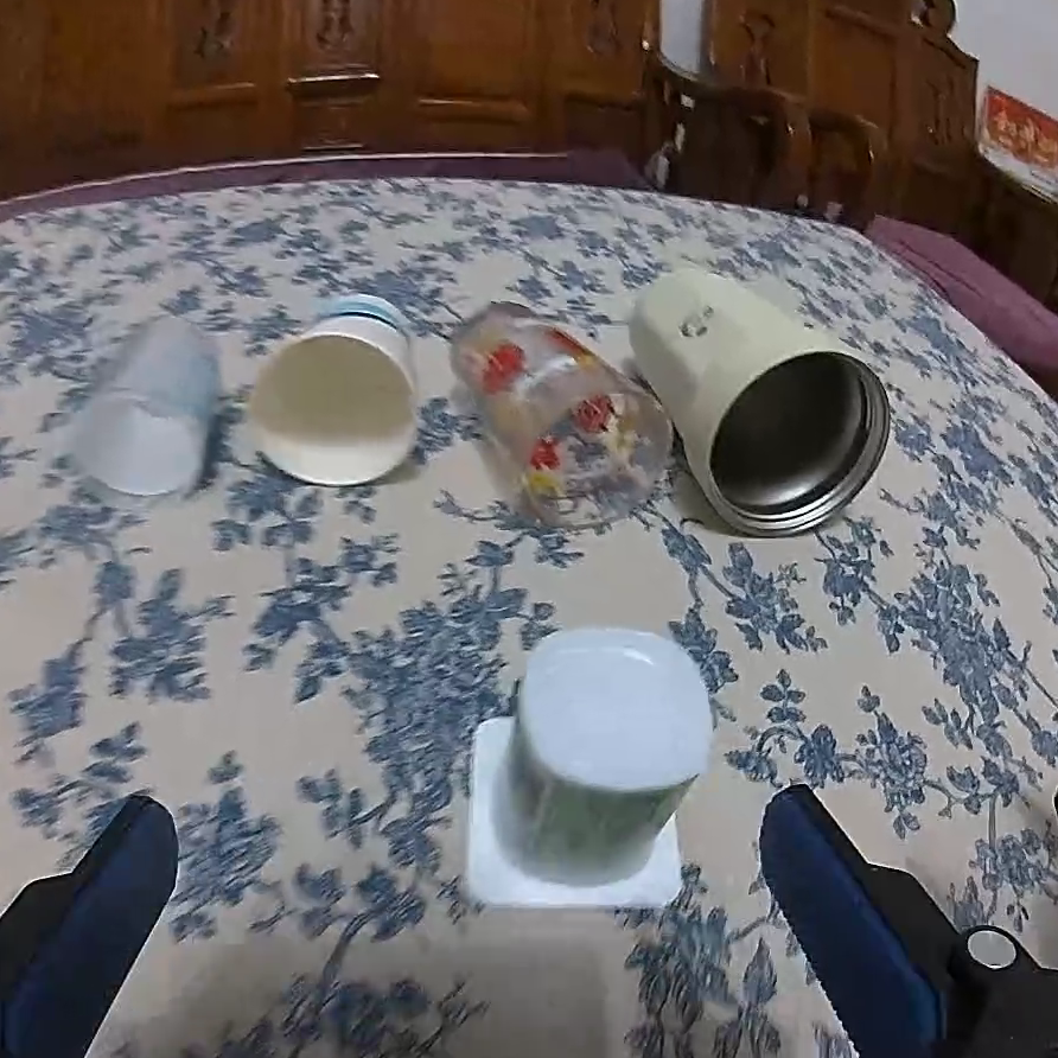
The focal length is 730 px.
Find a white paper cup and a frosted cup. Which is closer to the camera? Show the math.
White paper cup: at (337, 399), depth ≈ 28.8 cm
Frosted cup: at (613, 726), depth ≈ 16.6 cm
Compare the depths: 16.6 < 28.8
Answer: frosted cup
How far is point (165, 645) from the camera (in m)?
0.25
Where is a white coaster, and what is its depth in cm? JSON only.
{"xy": [495, 881], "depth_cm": 19.8}
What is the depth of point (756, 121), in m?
0.76
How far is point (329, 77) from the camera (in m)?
1.06
